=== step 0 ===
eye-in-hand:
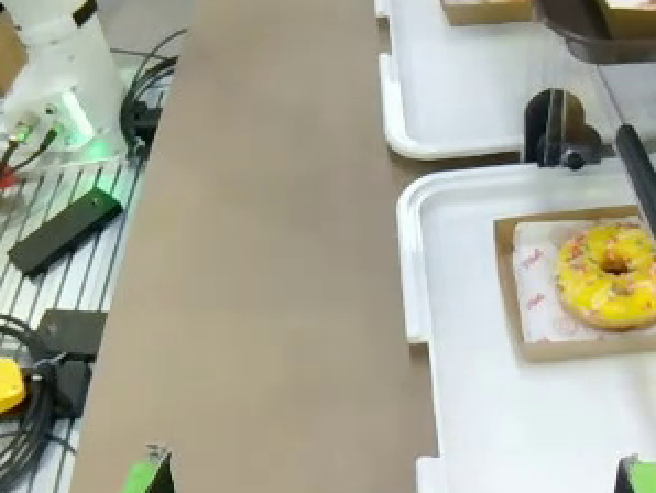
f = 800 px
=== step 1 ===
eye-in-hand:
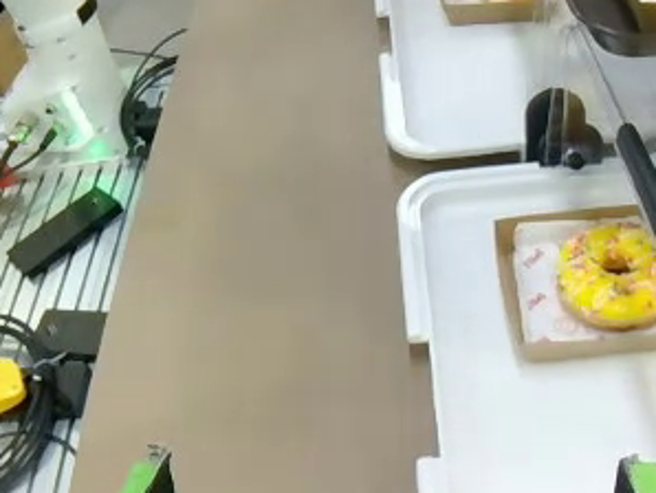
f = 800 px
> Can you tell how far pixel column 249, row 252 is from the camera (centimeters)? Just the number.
69.4
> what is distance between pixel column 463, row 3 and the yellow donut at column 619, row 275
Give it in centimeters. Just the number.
45.4
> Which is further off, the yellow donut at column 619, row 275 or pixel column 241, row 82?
pixel column 241, row 82
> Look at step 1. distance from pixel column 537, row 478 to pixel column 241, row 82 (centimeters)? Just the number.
57.4
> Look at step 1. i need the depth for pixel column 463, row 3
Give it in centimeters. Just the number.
89.6
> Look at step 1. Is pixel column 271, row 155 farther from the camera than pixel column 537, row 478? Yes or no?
Yes
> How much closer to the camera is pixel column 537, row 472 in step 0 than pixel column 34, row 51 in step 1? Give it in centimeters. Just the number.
51.9
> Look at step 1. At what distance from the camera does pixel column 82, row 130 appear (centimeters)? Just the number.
107.5
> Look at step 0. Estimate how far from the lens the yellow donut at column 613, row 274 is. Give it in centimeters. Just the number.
57.8
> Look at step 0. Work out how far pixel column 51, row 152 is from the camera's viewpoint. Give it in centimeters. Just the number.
109.0
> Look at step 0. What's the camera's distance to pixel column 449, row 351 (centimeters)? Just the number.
57.5
